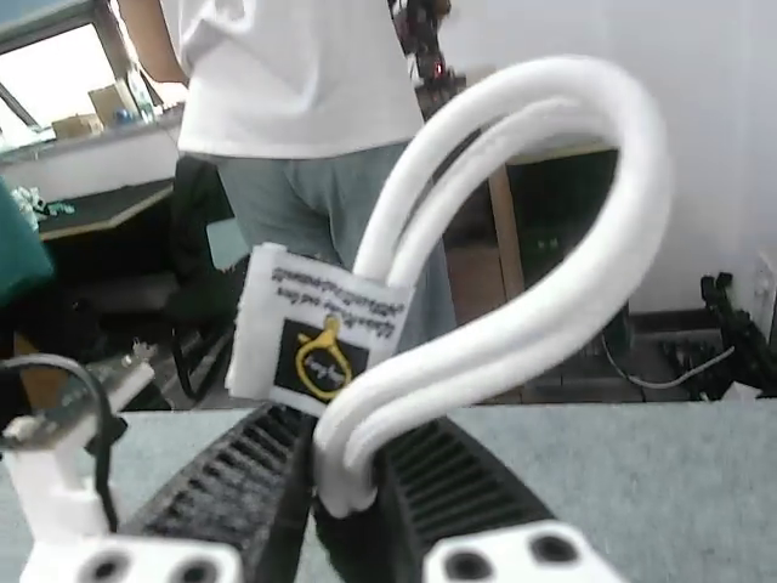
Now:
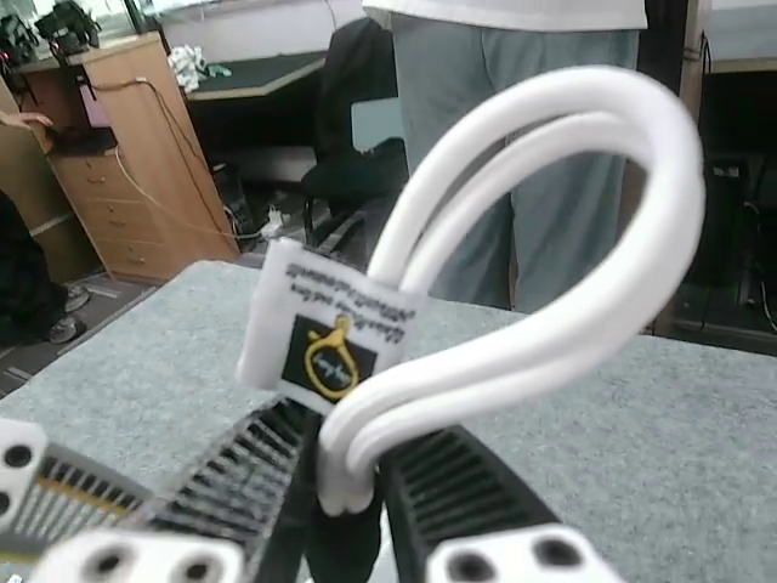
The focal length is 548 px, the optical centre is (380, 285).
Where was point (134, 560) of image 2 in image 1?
on the gripper
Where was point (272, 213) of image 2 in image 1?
[137, 345]
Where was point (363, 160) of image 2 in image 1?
[227, 278]
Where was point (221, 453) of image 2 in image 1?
on the gripper
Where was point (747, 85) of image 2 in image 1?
[546, 173]
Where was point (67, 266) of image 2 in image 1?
out of view
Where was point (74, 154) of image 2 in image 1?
out of view
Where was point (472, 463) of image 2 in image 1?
on the gripper
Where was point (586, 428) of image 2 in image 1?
hidden
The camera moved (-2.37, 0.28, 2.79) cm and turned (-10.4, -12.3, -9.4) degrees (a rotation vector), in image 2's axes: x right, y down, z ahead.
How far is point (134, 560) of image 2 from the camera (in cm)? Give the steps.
Match in image 1: it moves with the camera, so can't triangulate
Depth by eye ~ 7.2 cm
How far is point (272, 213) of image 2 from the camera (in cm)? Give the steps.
Match in image 1: (137, 345)
Lens distortion: small
With the camera's turn undone = (137, 345) rotated by (10.4, 12.3, 9.4) degrees = (269, 216)
Shift in x = 269 - 272 = -3 px, too small to triangulate
Depth by eye ~ 228.9 cm
